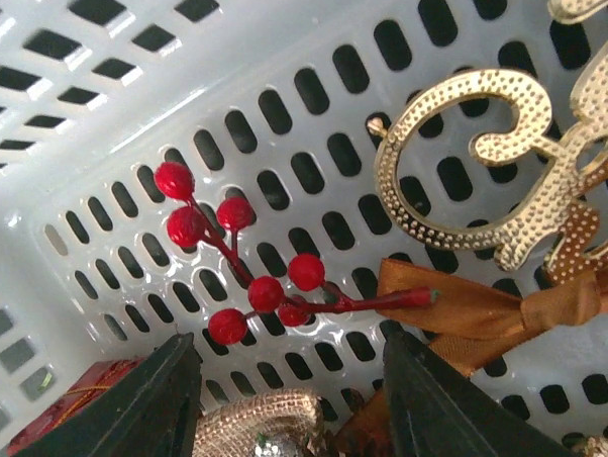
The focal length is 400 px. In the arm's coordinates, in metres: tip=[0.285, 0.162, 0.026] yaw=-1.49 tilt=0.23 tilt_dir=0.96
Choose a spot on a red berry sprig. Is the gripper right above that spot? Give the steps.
Red berry sprig: at (248, 276)
Going straight down, the gripper lands at: (300, 324)
Error right in the image ≈ -0.015 m
Error up in the image ≈ 0.012 m
Image right, in the arm's axes = (cos(yaw), sin(yaw)) = (cos(-1.49), sin(-1.49)) = (0.081, -0.997)
Image up, in the arm's axes = (-sin(yaw), cos(yaw)) = (0.997, 0.081)
Move = error right × image right + error up × image up = -0.015 × (0.081, -0.997) + 0.012 × (0.997, 0.081) = (0.011, 0.016) m
Goal = tip + move = (0.285, 0.162) + (0.011, 0.016) = (0.296, 0.178) m
Distance to move = √(0.011² + 0.016²) = 0.019 m
Lined up (within 0.02 m)? 0.019 < 0.02, so yes
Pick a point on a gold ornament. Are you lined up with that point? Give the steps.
Gold ornament: at (508, 148)
Going straight down, the gripper lands at: (300, 324)
Error right in the image ≈ 0.043 m
Error up in the image ≈ 0.050 m
Image right, in the arm's axes = (cos(yaw), sin(yaw)) = (cos(-1.49), sin(-1.49)) = (0.081, -0.997)
Image up, in the arm's axes = (-sin(yaw), cos(yaw)) = (0.997, 0.081)
Move = error right × image right + error up × image up = 0.043 × (0.081, -0.997) + 0.050 × (0.997, 0.081) = (0.053, -0.039) m
Goal = tip + move = (0.285, 0.162) + (0.053, -0.039) = (0.338, 0.123) m
Distance to move = √(0.053² + (-0.039)²) = 0.066 m
Lined up (within 0.02 m)? 0.066 ≥ 0.02, so no
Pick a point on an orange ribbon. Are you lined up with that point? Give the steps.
Orange ribbon: at (476, 310)
Going straight down, the gripper lands at: (300, 324)
Error right in the image ≈ 0.043 m
Error up in the image ≈ 0.010 m
Image right, in the arm's axes = (cos(yaw), sin(yaw)) = (cos(-1.49), sin(-1.49)) = (0.081, -0.997)
Image up, in the arm's axes = (-sin(yaw), cos(yaw)) = (0.997, 0.081)
Move = error right × image right + error up × image up = 0.043 × (0.081, -0.997) + 0.010 × (0.997, 0.081) = (0.013, -0.042) m
Goal = tip + move = (0.285, 0.162) + (0.013, -0.042) = (0.298, 0.120) m
Distance to move = √(0.013² + (-0.042)²) = 0.044 m
Lined up (within 0.02 m)? 0.044 ≥ 0.02, so no
